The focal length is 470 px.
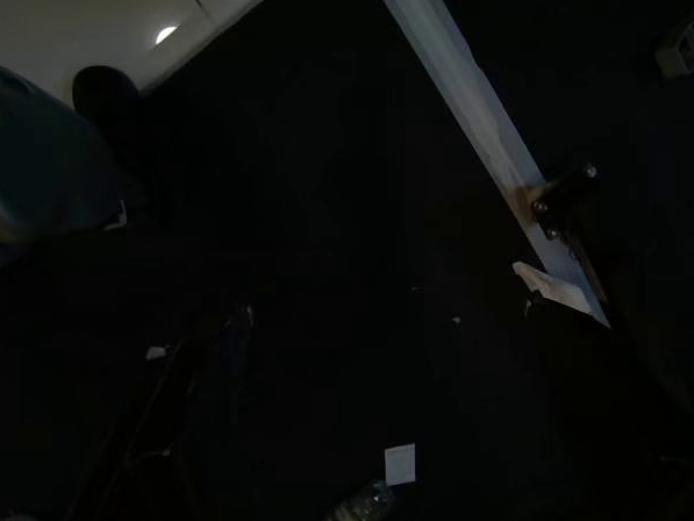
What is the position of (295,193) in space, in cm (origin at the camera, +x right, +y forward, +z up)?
(-6.7, 61.5, 8.7)

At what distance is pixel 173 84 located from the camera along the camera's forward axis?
58.0 centimetres

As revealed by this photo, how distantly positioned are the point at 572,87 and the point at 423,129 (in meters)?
0.19

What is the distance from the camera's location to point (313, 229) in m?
0.62

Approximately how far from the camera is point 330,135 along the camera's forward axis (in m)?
0.60

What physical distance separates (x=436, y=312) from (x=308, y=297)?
0.585 ft

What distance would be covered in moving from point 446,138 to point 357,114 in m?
0.12

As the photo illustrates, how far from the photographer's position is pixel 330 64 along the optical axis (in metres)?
0.59

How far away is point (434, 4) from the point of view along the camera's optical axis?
56.8cm

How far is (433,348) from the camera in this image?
2.189 ft

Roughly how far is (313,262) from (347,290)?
60 millimetres

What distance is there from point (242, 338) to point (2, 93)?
0.20 metres

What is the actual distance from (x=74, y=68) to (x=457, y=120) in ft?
1.59

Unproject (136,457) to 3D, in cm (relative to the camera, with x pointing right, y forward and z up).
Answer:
(-3.0, 6.7, -2.8)

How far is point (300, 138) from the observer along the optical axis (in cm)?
60.2

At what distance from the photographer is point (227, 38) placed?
57.5 centimetres

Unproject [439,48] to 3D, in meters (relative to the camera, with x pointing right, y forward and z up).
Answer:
(0.116, 0.579, 0.264)

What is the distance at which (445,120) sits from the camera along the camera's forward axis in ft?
1.97
